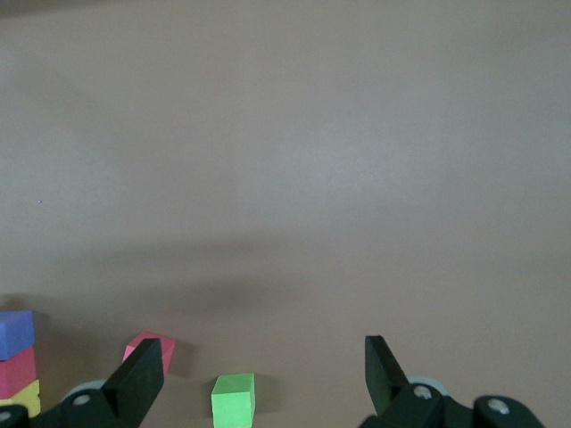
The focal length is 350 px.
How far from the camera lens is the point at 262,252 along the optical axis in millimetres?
578

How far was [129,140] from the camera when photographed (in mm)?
570

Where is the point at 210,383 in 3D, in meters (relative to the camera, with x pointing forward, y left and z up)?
(0.590, 0.133, -0.290)

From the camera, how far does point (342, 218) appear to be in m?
0.576

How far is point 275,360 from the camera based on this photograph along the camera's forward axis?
587mm

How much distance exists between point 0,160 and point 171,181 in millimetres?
290

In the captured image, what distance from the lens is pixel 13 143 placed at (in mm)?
571

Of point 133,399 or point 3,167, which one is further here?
point 3,167

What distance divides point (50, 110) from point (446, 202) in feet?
2.221

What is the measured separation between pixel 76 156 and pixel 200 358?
1.313ft

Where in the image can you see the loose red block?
(168, 344)

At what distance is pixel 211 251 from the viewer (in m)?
0.579

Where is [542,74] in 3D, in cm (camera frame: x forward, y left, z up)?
(56.0, -41.8, 23.1)

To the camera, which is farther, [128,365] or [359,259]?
[359,259]

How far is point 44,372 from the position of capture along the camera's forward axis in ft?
1.939

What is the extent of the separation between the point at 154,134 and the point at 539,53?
0.644 meters

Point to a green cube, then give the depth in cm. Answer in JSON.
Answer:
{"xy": [233, 396], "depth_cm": 52.5}

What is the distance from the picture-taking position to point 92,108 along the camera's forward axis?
568 mm
